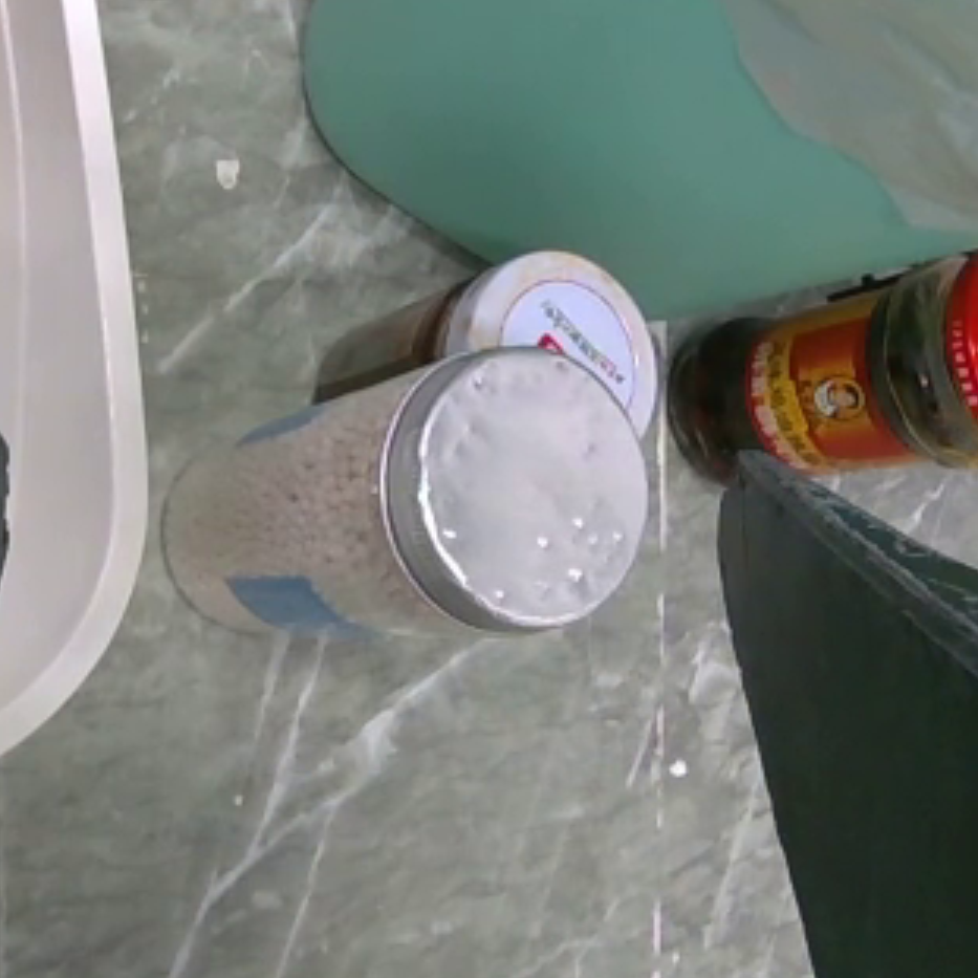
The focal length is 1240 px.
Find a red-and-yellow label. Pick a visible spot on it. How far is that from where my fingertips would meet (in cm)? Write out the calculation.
Where the fingertips would meet: at (358, 472), depth ~ 14.9 cm
Red-and-yellow label: at (812, 404), depth ~ 40.4 cm
Ahead = object depth - fingertip depth = 40.4 - 14.9 = 25.5 cm
Right of the fingertips ~ 13.9 cm
Down from the fingertips ~ 0.8 cm
Straight-line distance = sqrt(ahead**2 + right**2 + down**2) = sqrt(25.5**2 + 13.9**2 + 0.8**2) = 29.1 cm
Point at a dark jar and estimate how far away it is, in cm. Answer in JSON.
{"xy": [966, 366], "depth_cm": 35.0}
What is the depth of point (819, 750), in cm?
11.1
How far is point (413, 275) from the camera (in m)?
0.42
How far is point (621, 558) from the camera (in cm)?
25.3
